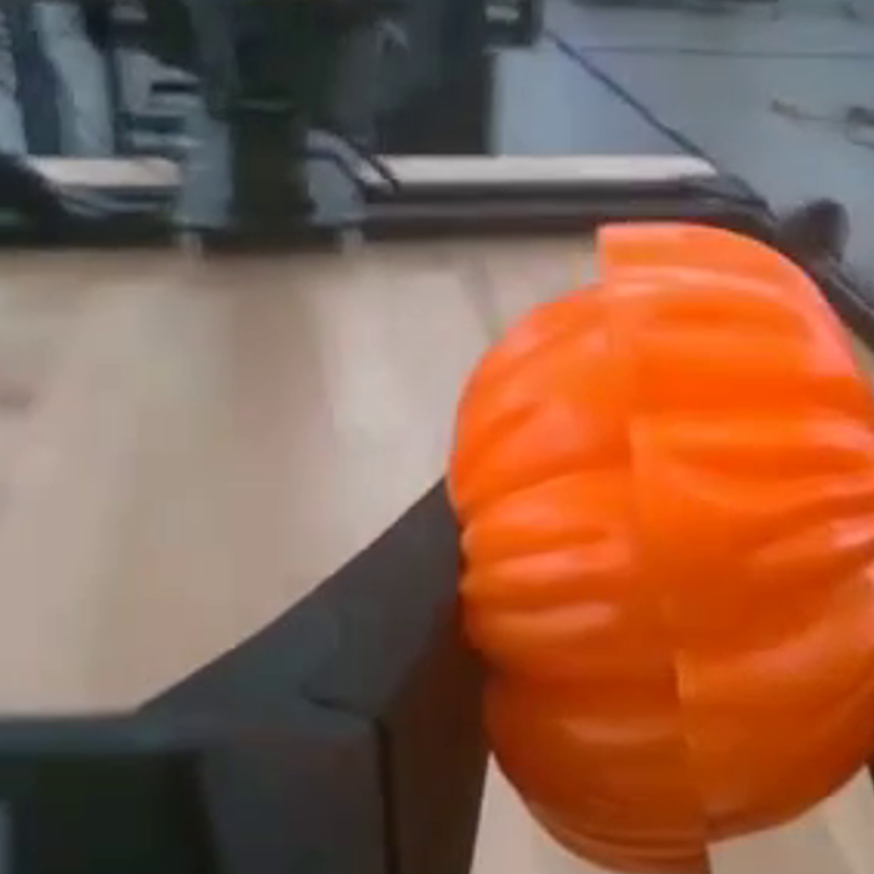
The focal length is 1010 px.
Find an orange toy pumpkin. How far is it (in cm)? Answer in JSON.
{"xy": [680, 545], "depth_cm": 7.9}
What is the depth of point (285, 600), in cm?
40.5
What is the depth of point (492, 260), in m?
0.717
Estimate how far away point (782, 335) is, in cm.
9.0
